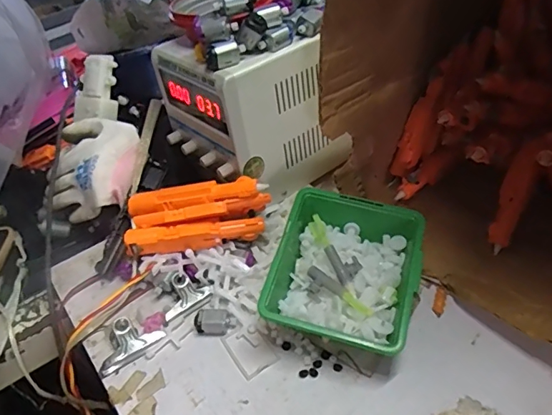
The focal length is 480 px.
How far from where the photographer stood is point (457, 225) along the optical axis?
0.453 meters

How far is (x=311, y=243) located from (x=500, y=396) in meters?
0.181

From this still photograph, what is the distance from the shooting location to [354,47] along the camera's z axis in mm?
384

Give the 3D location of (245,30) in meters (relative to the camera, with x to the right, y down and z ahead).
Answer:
(-0.025, -0.143, 0.390)

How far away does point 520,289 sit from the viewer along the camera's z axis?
0.400m

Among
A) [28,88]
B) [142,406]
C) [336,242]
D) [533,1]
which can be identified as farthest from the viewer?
[28,88]

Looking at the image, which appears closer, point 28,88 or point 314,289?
point 314,289

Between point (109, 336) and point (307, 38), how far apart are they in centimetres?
30.4

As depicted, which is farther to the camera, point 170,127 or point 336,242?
point 170,127

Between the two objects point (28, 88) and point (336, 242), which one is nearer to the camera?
point (336, 242)

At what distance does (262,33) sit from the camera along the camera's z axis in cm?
39.6

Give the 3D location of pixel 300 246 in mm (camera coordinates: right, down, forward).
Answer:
(21, 34, 418)

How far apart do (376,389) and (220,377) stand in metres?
0.119

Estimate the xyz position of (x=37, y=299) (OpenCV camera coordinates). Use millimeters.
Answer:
(-226, 87, 457)

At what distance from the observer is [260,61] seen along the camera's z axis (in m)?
0.400

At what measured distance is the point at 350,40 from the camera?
377 mm

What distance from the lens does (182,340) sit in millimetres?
398

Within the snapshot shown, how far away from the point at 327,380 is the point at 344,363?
0.061 ft

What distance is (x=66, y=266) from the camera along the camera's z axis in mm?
460

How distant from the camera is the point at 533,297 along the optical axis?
391 mm

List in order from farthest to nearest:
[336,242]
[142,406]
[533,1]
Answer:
1. [533,1]
2. [336,242]
3. [142,406]

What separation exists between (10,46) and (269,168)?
1.074 feet

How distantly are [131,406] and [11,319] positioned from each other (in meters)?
0.161
